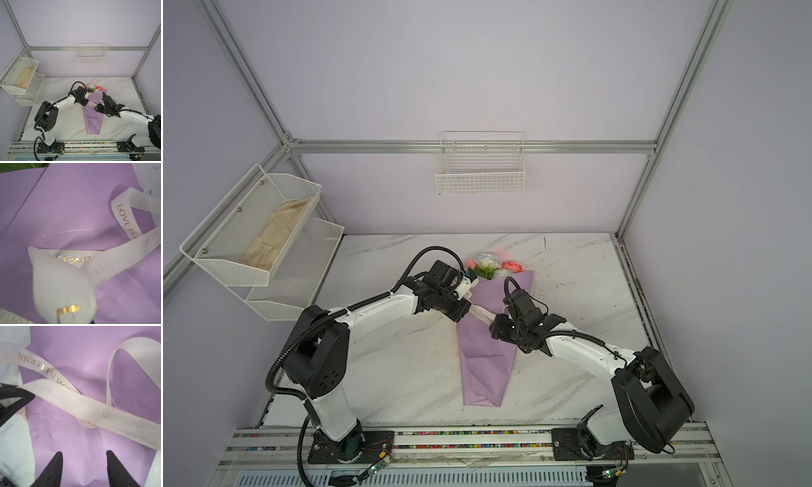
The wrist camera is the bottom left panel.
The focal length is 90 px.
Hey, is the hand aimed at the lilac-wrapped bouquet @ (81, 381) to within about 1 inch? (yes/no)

No.

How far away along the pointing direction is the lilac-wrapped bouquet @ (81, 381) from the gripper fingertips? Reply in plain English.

The approach-axis offset between the TCP and the lilac-wrapped bouquet @ (81, 381) is 3.0 inches.

